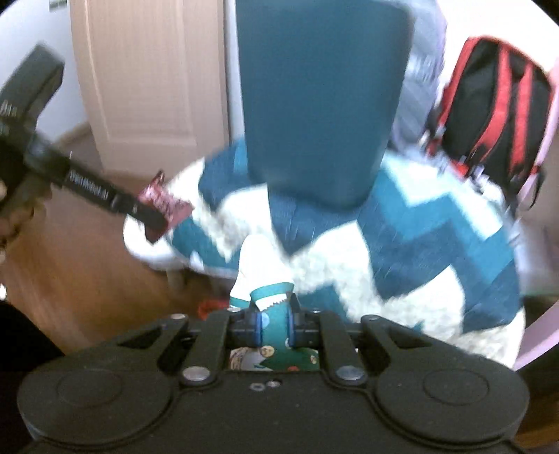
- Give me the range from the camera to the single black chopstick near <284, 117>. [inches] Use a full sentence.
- I can't answer that: there isn't a single black chopstick in the photo.
- Depth reading at the surface at <67, 139>? [inches] Use a full sentence.
- The surface at <67, 139> appears at a camera distance of 62.6 inches.
- Calculate the distance from the surface at <464, 248> to the surface at <146, 152>. [inches] Use a full sentence.
- The 3D distance between the surface at <464, 248> and the surface at <146, 152> comes to 45.5 inches.
- is there a wrapper here
Reply YES or NO.
- YES
- Where in the image can you see the teal-and-white packet?
- <269, 299>
